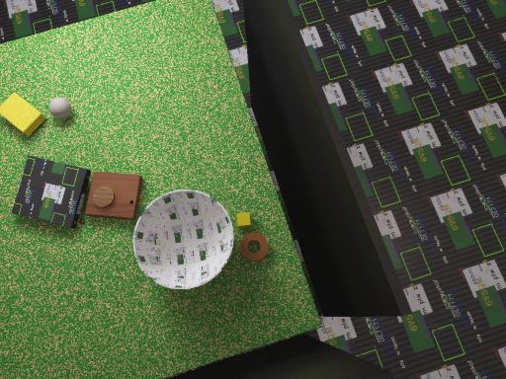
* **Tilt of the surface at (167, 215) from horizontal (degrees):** 50
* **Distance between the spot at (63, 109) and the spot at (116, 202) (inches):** 12
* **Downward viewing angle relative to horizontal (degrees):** 74
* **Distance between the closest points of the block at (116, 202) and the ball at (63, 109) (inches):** 7
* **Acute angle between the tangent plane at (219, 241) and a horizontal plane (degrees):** 44
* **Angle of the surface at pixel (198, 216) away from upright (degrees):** 49
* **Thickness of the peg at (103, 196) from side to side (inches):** 2
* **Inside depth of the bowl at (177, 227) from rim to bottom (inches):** 4
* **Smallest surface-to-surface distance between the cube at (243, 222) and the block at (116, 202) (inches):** 10
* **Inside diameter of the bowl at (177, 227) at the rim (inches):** 9
